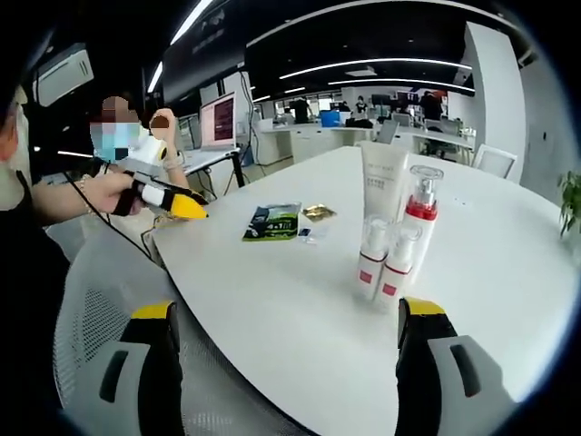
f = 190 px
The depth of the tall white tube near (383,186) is 199 mm.
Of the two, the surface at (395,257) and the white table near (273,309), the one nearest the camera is the surface at (395,257).
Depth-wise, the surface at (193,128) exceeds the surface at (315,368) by 4264 mm.
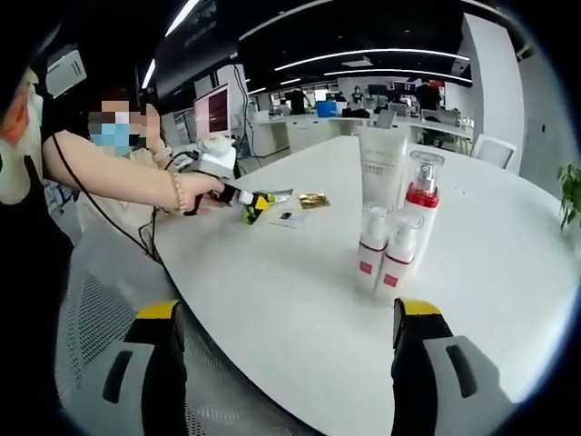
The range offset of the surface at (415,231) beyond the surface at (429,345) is 92 mm.
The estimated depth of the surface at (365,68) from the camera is 4037 mm.
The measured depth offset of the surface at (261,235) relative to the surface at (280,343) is 182 mm.
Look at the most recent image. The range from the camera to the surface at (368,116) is 2140 mm.
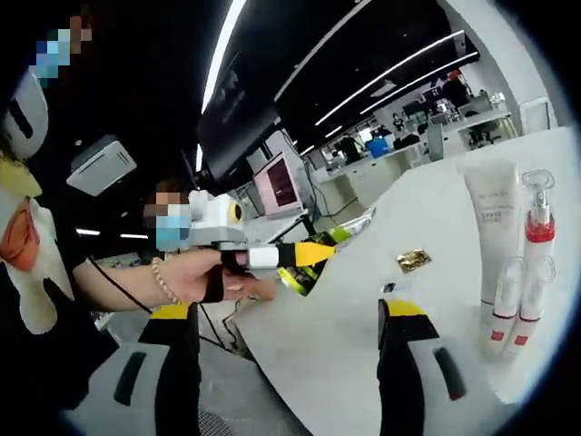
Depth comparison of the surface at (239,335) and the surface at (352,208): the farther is the surface at (352,208).
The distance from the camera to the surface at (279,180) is 773 mm.
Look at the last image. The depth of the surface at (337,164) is 4441 mm.
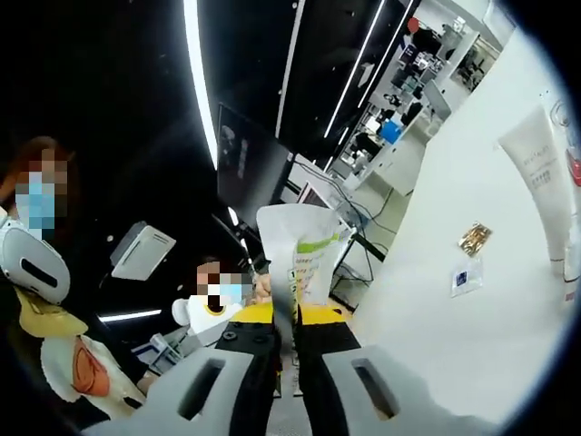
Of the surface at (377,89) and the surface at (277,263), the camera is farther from the surface at (377,89).
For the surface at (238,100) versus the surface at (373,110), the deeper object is the surface at (373,110).
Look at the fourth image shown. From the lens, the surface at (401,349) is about 238 mm away.
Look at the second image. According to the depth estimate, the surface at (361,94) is 4484 mm from the camera.
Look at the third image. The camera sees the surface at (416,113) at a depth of 3858 mm.
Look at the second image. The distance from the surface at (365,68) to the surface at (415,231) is 6312 mm.
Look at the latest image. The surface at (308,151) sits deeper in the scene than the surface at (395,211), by 2568 mm.
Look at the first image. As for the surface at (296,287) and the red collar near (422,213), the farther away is the surface at (296,287).
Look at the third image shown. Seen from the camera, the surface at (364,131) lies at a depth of 4989 mm.
